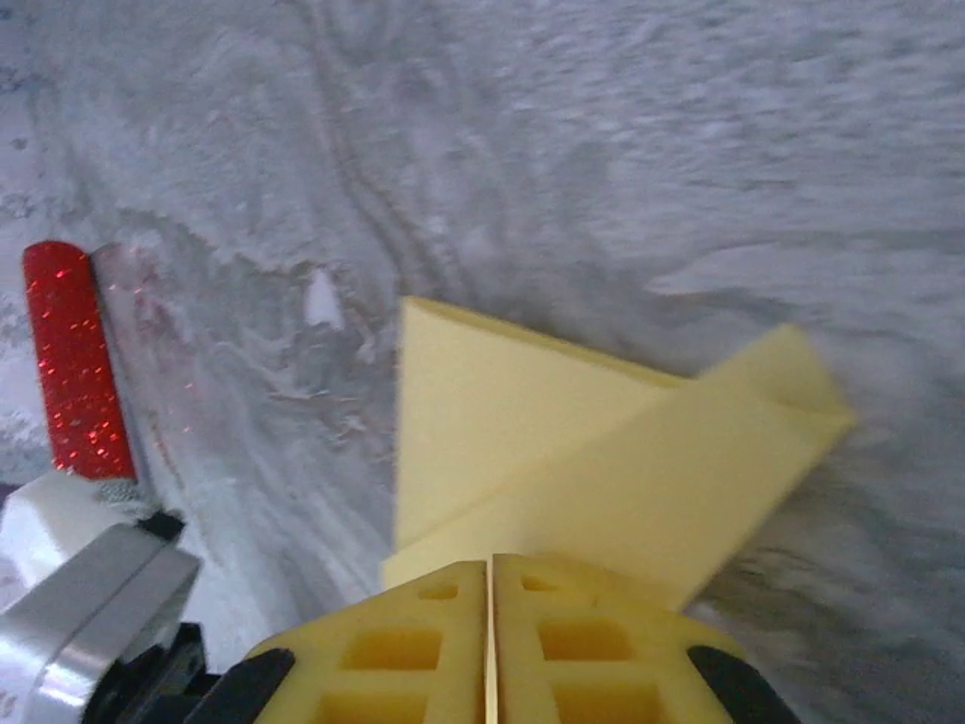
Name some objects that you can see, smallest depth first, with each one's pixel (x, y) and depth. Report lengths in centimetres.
1. folded yellow paper: [658, 480], 8.4 cm
2. red glitter object: [85, 423], 34.1 cm

